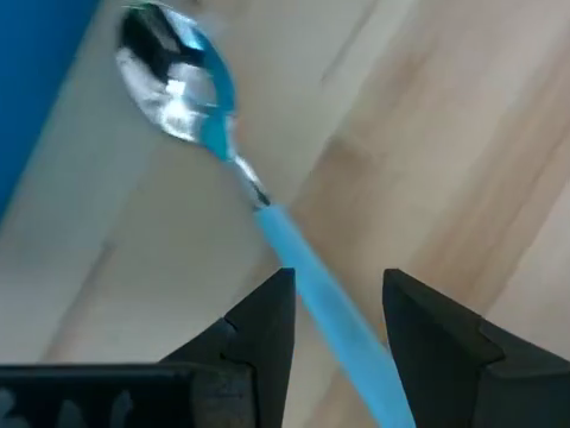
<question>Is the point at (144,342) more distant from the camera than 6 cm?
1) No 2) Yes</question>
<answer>2</answer>
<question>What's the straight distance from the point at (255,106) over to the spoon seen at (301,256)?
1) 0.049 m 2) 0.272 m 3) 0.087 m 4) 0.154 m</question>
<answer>1</answer>
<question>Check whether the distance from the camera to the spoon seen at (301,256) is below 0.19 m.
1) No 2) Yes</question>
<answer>2</answer>
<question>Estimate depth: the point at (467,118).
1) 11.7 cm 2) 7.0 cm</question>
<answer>1</answer>
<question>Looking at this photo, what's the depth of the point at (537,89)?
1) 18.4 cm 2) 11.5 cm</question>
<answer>2</answer>
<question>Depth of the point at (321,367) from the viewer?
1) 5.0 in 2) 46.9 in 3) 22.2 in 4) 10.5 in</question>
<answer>1</answer>
